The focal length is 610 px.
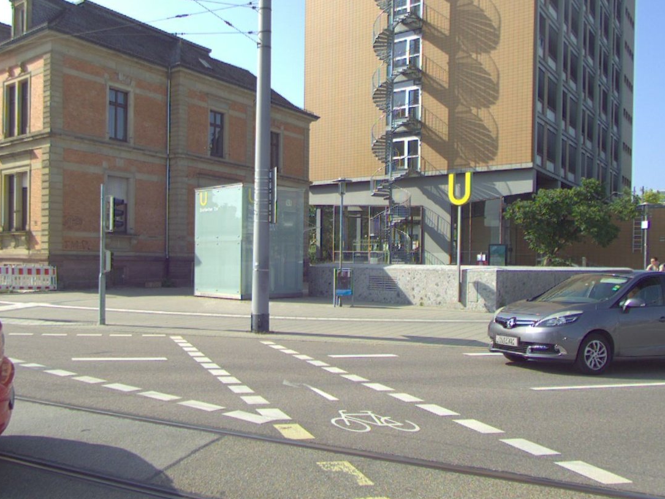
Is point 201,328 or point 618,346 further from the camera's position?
point 201,328

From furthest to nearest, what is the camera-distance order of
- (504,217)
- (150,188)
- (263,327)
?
(504,217), (150,188), (263,327)

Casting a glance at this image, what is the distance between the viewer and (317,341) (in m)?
13.0

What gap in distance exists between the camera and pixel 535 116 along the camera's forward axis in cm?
4221

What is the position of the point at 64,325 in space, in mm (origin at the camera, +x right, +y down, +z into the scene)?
(-6567, 1808, 14116)

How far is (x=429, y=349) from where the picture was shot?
12.6 metres

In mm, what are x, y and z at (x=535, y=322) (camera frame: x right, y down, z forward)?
(3208, 1133, 10497)

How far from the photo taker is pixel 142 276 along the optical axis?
1136 inches

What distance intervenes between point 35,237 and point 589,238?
3560 centimetres

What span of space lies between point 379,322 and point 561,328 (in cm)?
685

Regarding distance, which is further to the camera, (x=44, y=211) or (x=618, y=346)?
(x=44, y=211)

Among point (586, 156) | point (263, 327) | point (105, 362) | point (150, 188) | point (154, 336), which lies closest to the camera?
point (105, 362)

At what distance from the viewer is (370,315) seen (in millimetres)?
17930

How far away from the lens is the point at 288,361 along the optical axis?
9820 mm

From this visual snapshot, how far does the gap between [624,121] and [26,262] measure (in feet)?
215

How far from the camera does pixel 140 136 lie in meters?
28.9

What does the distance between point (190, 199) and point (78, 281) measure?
298 inches

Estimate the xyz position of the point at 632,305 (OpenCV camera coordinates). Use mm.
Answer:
(4617, 859, 10485)

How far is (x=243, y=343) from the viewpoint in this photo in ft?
40.1

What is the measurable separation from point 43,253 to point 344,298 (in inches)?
509

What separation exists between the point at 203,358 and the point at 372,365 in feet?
8.84

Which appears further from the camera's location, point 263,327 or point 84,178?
point 84,178

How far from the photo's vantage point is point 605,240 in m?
39.2
